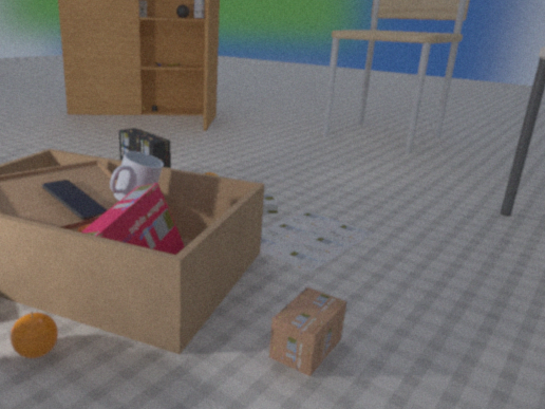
<question>The phone at (74, 199) is how far from the camera?
Options: 98.2 centimeters | 67.0 centimeters | 45.8 centimeters</question>
<answer>98.2 centimeters</answer>
<question>Point (226, 109) is how far from the camera?
Options: 280.0 centimeters | 548.7 centimeters | 2106.6 centimeters | 1075.1 centimeters</question>
<answer>280.0 centimeters</answer>
<question>Point (186, 242) is how far from the camera?
Options: 114.8 centimeters | 219.6 centimeters</question>
<answer>114.8 centimeters</answer>
<question>Point (340, 221) is how far from the camera?
Options: 82.2 centimeters | 221.3 centimeters | 134.9 centimeters | 50.1 centimeters</question>
<answer>134.9 centimeters</answer>
<question>Point (283, 348) is how far from the camera?
Options: 149.5 centimeters | 77.1 centimeters | 39.8 centimeters</question>
<answer>77.1 centimeters</answer>
<question>Point (174, 246) is how far from the camera?
Options: 97.4 centimeters | 46.5 centimeters</question>
<answer>97.4 centimeters</answer>
<question>Give me the direct distance from the phone at (74, 199) to point (283, 348).
Options: 53.4 centimeters | 105.8 centimeters | 209.5 centimeters</question>
<answer>53.4 centimeters</answer>
